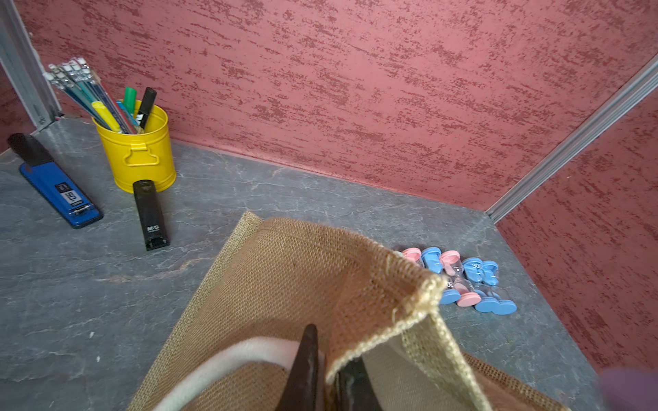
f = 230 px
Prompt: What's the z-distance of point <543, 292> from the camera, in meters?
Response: 0.634 metres

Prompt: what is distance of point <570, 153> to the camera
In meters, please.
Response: 0.615 metres

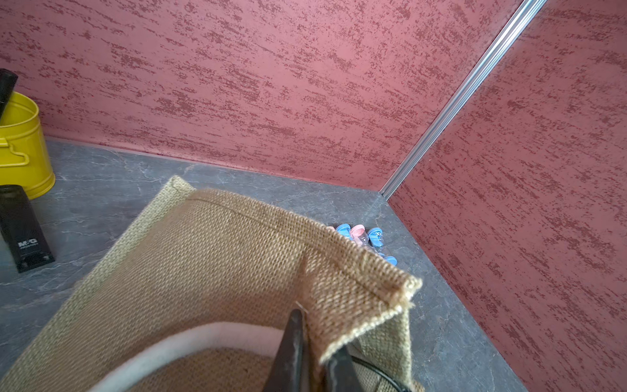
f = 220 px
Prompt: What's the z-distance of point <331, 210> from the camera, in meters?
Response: 0.649 metres

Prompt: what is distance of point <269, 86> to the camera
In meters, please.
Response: 0.500 metres

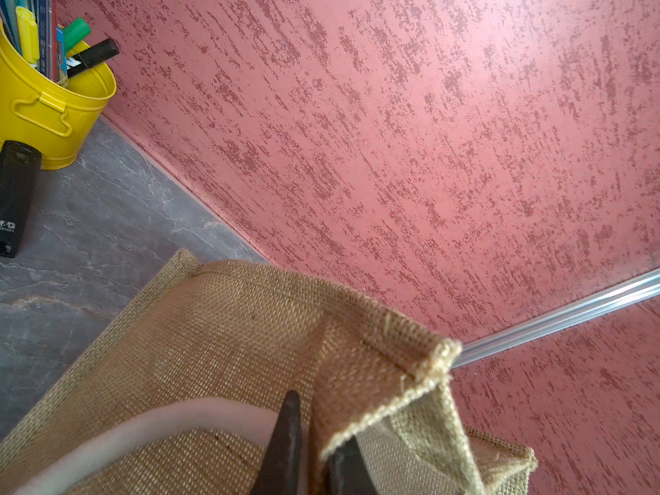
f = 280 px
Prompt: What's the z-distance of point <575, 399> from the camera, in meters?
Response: 0.650 metres

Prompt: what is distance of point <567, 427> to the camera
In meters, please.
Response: 0.629 metres

